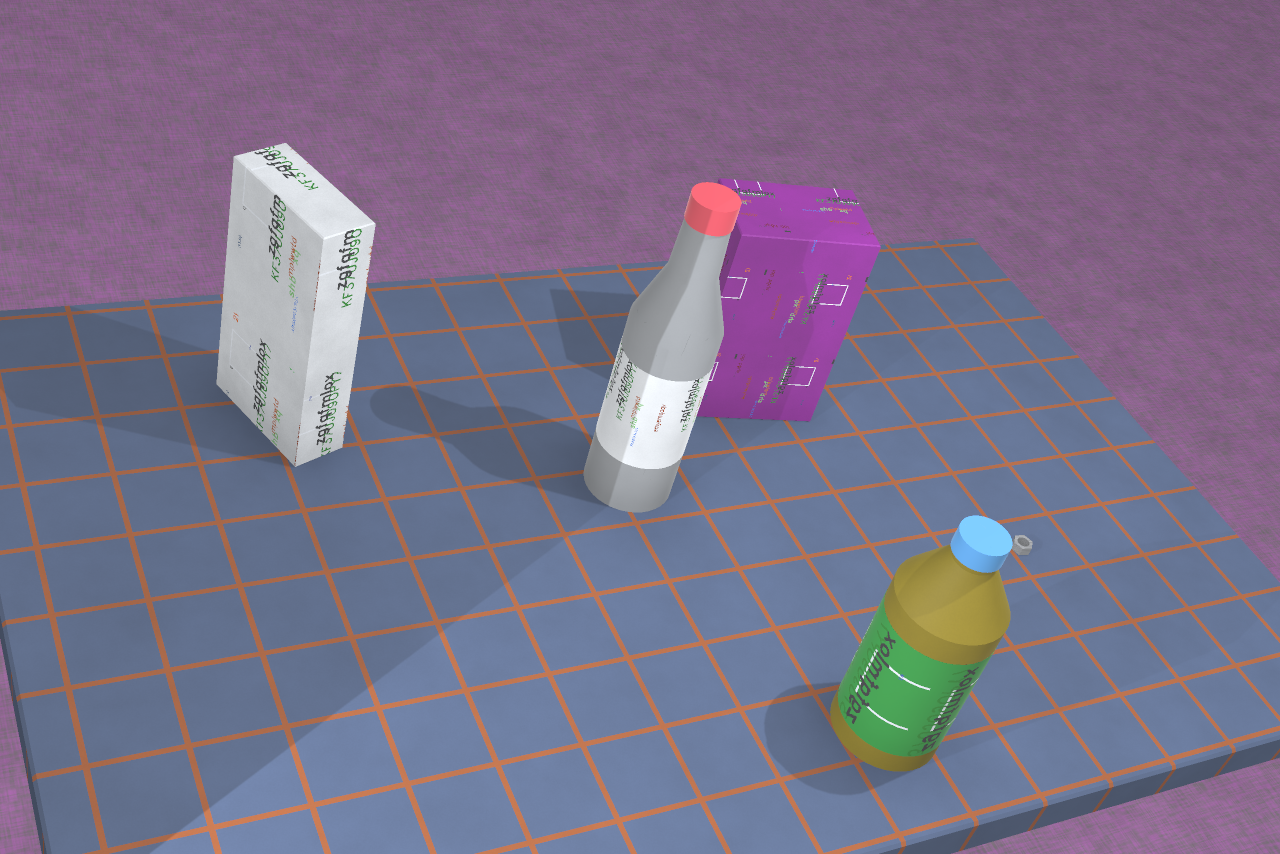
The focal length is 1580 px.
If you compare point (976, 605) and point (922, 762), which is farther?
point (922, 762)

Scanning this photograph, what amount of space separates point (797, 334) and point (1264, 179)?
7.451 feet

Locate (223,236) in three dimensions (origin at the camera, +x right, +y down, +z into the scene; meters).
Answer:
(-0.570, -0.261, 2.159)

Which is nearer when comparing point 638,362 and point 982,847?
point 638,362

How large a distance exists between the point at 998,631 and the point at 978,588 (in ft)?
0.10

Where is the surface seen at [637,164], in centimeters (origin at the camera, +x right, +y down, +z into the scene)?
(-0.4, -42.4, 254.7)

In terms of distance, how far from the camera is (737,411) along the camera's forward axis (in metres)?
1.13

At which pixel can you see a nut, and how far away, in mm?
(1021,545), 1096 mm

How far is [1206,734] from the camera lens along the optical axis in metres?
1.01

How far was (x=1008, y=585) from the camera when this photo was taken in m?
1.07

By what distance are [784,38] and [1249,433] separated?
1171mm

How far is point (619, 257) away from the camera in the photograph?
7.681 feet

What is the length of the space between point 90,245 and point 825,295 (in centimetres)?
132.6

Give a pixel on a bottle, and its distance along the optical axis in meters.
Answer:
(664,362), 0.957 meters

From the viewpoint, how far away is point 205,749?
831 mm

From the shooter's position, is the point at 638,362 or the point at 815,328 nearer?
the point at 638,362

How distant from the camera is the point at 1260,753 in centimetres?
102.9

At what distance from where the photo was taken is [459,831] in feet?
2.72

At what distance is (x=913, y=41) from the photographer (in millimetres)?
3133
